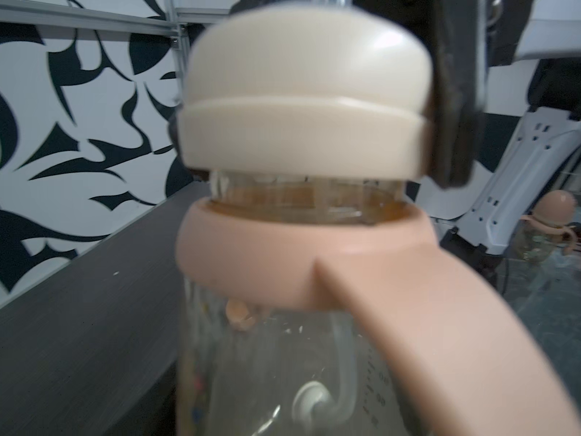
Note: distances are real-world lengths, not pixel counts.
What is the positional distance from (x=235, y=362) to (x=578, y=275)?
850 mm

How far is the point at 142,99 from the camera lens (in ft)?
2.14

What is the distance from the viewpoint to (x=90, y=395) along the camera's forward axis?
1.111 ft

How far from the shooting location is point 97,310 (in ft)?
1.46

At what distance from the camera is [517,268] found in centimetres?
56.1

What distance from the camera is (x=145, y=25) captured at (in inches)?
23.27

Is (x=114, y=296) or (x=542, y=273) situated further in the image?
(x=542, y=273)

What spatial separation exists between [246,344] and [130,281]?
1.793ft

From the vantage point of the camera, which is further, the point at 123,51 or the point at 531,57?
the point at 123,51

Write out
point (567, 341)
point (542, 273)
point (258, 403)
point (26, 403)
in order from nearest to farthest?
point (258, 403)
point (26, 403)
point (567, 341)
point (542, 273)

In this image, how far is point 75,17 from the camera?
459mm

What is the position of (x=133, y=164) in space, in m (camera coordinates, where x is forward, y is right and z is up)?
(0.664, -0.419, 0.135)

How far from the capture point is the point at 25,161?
458mm

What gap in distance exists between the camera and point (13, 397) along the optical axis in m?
0.34

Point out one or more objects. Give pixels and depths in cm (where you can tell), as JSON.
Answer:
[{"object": "straw", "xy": [344, 359], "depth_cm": 5.8}, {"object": "peach handle ring", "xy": [284, 256]}, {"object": "cream collar", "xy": [303, 113]}]

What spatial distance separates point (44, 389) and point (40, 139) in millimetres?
401

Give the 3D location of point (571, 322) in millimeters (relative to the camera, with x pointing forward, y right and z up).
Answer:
(446, 534, -187)

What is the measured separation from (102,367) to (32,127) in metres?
0.42
